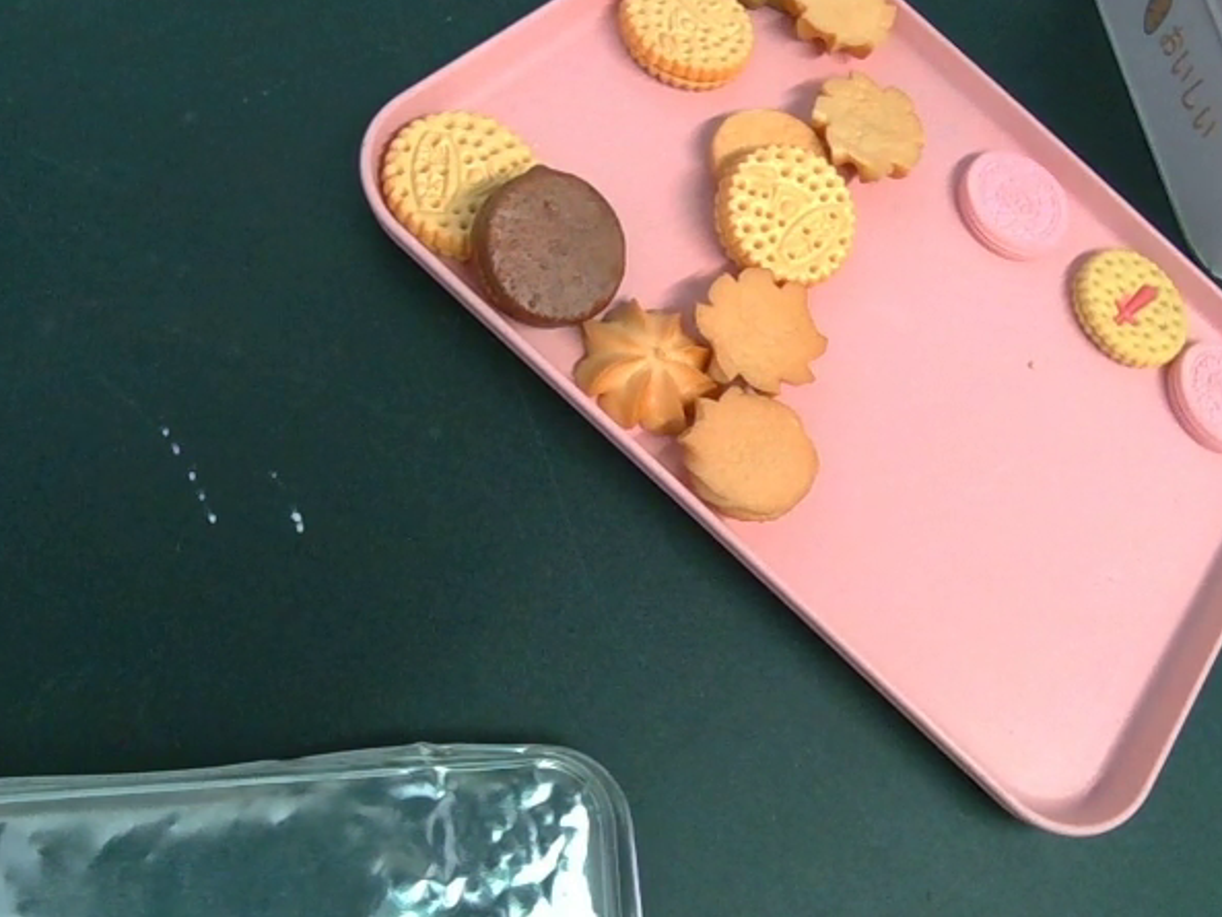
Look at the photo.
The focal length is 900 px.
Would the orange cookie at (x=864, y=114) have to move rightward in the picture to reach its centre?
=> no
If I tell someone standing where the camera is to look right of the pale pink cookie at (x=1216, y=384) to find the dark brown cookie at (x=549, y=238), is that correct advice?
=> no
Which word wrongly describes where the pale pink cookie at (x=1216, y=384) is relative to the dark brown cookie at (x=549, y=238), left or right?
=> left
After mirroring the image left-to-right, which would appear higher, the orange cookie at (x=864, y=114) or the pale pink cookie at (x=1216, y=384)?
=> the orange cookie
